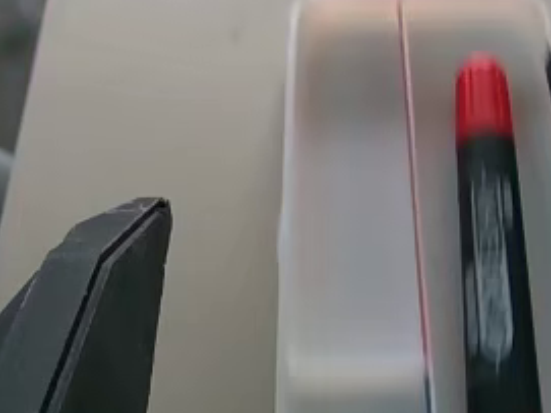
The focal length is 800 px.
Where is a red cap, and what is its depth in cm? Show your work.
Pixel: (482, 104)
Opposite edges: (456, 97), (507, 97)
Apparent size = 507 - 456 = 51 px
Physical size ≈ 1.6 cm
Depth = focal length · physical size / apparent size = 800 · 1.6 / 51 = 25.1 cm
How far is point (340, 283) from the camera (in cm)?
22.9
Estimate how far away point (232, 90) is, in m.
0.271
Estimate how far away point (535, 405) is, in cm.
19.2
